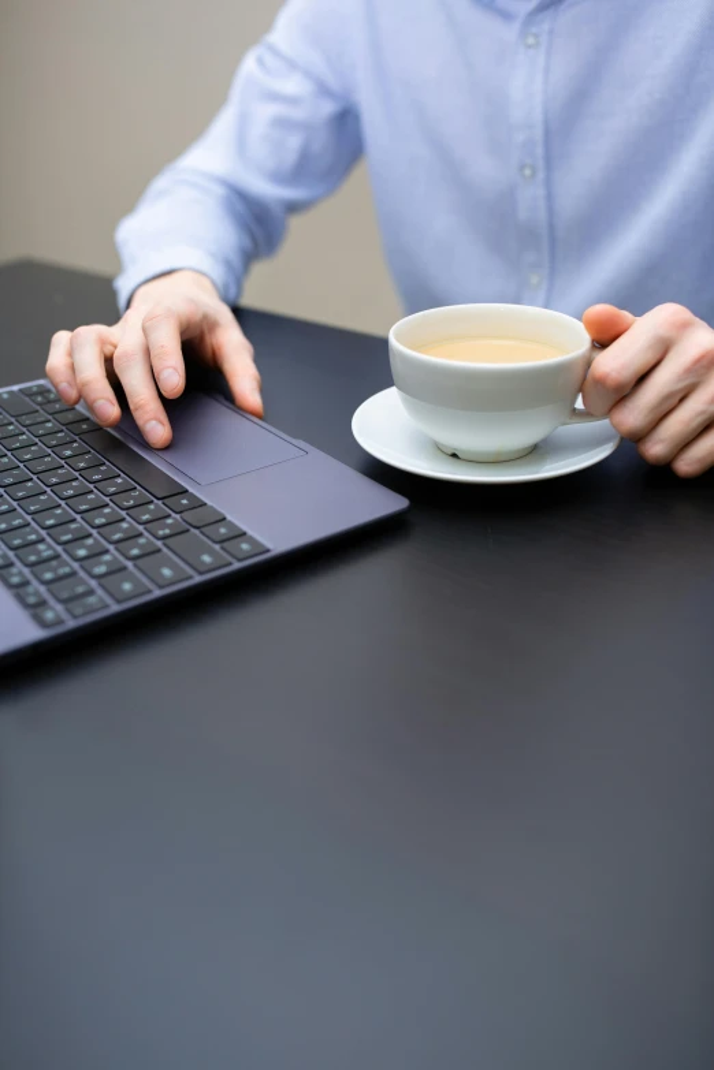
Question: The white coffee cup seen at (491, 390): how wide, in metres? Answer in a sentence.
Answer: Width-wise, the white coffee cup seen at (491, 390) comes in at 0.10 metres.

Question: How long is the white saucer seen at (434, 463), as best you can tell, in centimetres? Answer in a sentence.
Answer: At its longest, the white saucer seen at (434, 463) measures roughly 15 centimetres.

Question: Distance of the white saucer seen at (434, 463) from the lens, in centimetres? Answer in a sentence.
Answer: Seen from the camera, the white saucer seen at (434, 463) lies at a depth of 85 centimetres.

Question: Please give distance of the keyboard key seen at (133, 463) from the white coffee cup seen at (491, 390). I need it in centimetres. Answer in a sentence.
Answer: The 3D distance between the keyboard key seen at (133, 463) and the white coffee cup seen at (491, 390) comes to 21 centimetres.

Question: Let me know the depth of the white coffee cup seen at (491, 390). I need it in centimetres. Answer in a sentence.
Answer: From the lens, the white coffee cup seen at (491, 390) is about 81 centimetres away.

